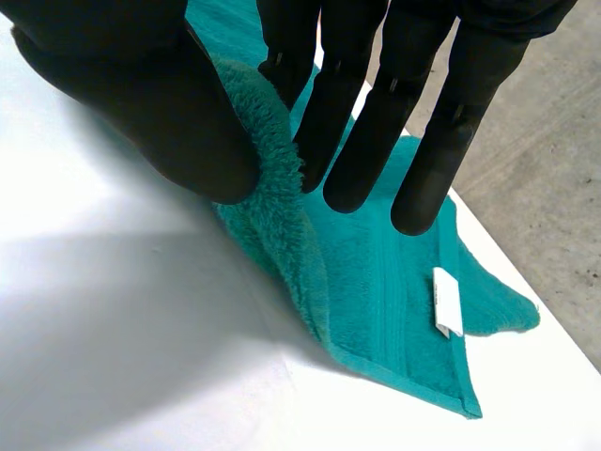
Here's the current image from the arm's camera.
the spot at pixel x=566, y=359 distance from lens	45.1cm.
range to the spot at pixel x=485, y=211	61.6cm.
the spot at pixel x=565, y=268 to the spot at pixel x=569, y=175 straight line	13.8cm.
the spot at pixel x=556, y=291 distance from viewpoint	55.1cm.
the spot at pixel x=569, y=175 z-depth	54.0cm.
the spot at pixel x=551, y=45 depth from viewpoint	55.4cm.
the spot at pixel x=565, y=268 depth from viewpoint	54.4cm.
